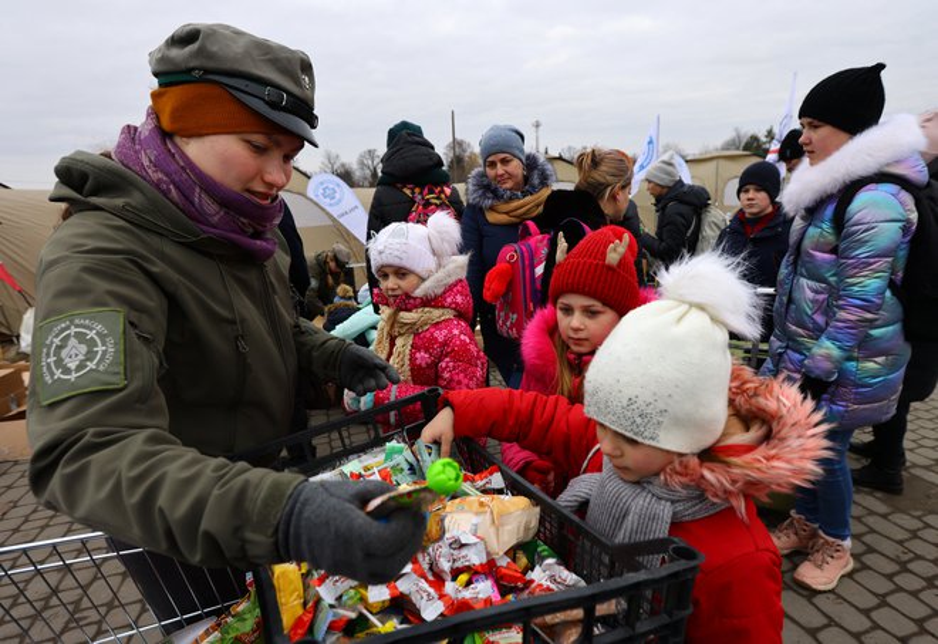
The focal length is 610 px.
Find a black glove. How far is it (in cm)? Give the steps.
Location: (348, 530)
Edges: (282, 516), (419, 546)
Apparent size = sqrt((419 - 282)**2 + (546 - 516)**2) = 140 px
True size ~ 13.8 cm
Depth = focal length * true size / apparent size = 610 * 13.8 / 140 = 60.1 cm
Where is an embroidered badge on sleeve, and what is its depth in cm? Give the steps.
Location: (81, 354)
Edges: (39, 395), (122, 312)
Apparent size = sqrt((122 - 39)**2 + (395 - 312)**2) = 117 px
True size ~ 13.3 cm
Depth = focal length * true size / apparent size = 610 * 13.3 / 117 = 69.3 cm
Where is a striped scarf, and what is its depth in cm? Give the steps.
Location: (198, 189)
Edges: (121, 132), (276, 248)
Apparent size = sqrt((276 - 121)**2 + (248 - 132)**2) = 194 px
True size ~ 28.7 cm
Depth = focal length * true size / apparent size = 610 * 28.7 / 194 = 90.2 cm
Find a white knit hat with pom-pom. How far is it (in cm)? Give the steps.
Location: (674, 357)
Edges: (628, 435), (732, 259)
Apparent size = sqrt((732 - 628)**2 + (435 - 259)**2) = 204 px
True size ~ 28.6 cm
Depth = focal length * true size / apparent size = 610 * 28.6 / 204 = 85.5 cm
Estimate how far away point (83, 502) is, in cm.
62.9
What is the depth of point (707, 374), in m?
0.827
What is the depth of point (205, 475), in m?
0.616
